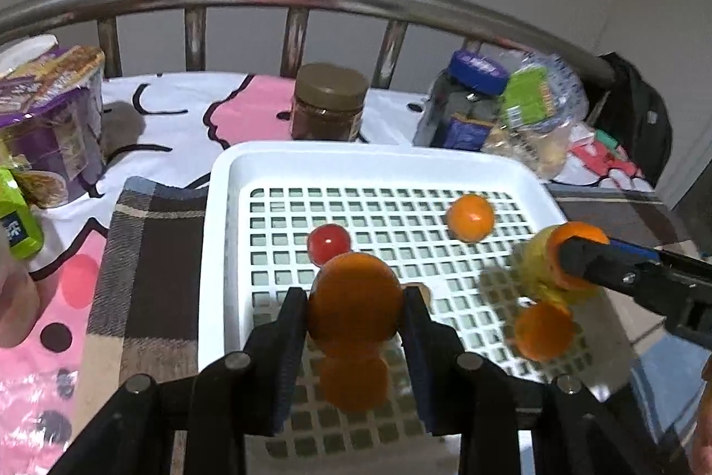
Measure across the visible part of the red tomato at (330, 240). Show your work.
Actual span ≈ 2.9 cm
Endpoints: (308, 252), (347, 232)
Apparent span = √((347 − 308)² + (252 − 232)²) = 44 px
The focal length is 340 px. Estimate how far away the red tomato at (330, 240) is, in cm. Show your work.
Distance = focal length × actual span / apparent span = 340 × 2.9 / 44 = 22.4 cm
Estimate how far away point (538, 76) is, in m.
0.325
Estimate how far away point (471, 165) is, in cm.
31.9
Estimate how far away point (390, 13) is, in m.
0.412
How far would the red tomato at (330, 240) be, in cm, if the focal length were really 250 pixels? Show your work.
Distance = focal length × actual span / apparent span = 250 × 2.9 / 44 = 16.5 cm
